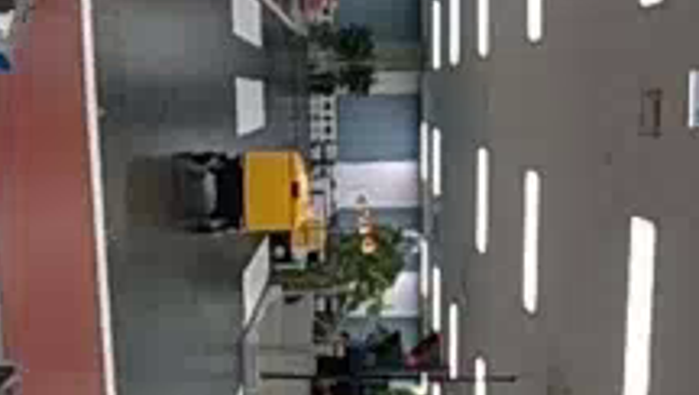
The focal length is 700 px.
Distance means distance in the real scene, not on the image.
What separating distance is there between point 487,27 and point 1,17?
23.884 ft

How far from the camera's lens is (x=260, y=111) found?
824.0cm

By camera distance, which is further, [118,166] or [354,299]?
[354,299]

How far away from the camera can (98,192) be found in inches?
115.01

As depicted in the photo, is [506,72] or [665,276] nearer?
[665,276]

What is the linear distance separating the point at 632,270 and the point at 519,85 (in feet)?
10.226

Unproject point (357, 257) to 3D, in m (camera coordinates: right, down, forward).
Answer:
(0.087, 0.806, 9.553)

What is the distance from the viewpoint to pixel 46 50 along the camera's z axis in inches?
95.47

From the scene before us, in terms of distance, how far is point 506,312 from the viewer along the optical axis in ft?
25.097

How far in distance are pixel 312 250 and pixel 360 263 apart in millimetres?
711

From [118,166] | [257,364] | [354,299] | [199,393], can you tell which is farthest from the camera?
[354,299]

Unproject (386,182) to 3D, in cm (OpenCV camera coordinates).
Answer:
(67.9, -28.5, 1354.4)

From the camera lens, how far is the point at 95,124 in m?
2.908

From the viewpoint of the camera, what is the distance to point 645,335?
4035 millimetres

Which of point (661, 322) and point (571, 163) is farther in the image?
point (571, 163)

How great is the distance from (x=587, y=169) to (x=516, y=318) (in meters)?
2.615

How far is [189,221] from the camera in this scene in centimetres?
464.6

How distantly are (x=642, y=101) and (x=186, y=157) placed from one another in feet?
9.143

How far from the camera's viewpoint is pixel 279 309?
28.872 ft

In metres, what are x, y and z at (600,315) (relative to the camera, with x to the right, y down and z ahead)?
(1.637, 0.776, 4.755)

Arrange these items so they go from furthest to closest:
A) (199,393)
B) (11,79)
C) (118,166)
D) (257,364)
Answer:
(257,364) → (199,393) → (118,166) → (11,79)

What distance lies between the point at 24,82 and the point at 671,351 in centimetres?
331.3

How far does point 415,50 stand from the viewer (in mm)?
13685
